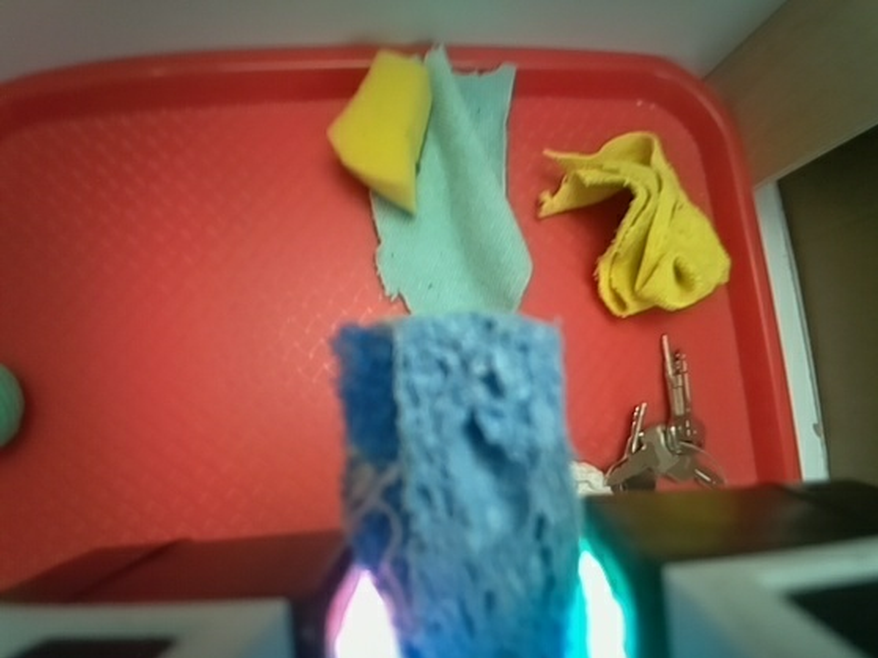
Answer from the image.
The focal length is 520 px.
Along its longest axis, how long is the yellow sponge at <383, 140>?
0.057 m.
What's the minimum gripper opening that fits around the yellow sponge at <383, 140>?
0.039 m.
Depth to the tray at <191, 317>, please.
0.218 m.
